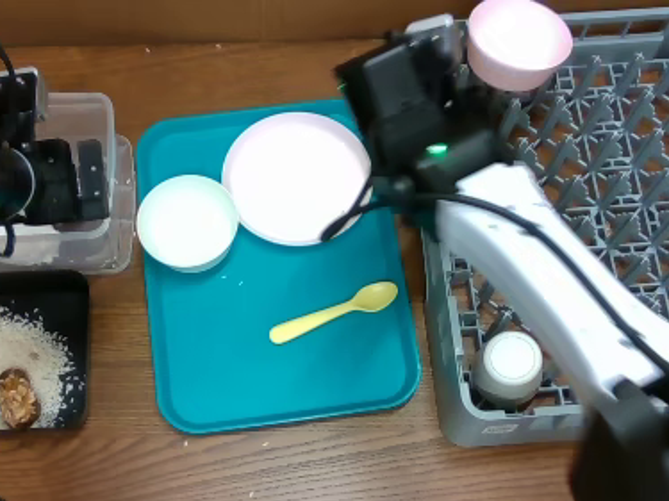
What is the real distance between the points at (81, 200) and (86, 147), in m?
0.047
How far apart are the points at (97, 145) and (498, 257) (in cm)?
35.9
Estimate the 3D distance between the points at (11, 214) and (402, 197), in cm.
31.4
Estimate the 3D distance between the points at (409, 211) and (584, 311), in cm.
14.9
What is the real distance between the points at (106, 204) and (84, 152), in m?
0.049
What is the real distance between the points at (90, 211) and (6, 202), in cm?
8.4
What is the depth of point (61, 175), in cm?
67.5
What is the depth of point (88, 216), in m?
0.696
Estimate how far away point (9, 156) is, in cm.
62.7
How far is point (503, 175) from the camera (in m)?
0.551
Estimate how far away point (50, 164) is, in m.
0.676
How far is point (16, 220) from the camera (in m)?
0.682
